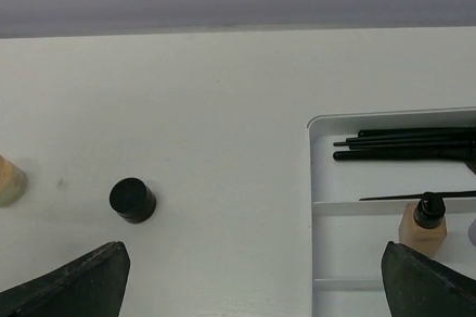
> Which half of the photo could be discarded by mistake without losing the dark cap near [133, 202], left or right?
(A) right
(B) left
A
> If this picture were rotated 180 degrees, would the dark cap near [133, 202] end up to the left or right of the tan square bottle near [423, 224]?
(A) left
(B) right
B
> If the tan square bottle near [423, 224] slid sideways at a constant speed, which way, right or left, would get it out of the photo later?
(A) left
(B) right
A
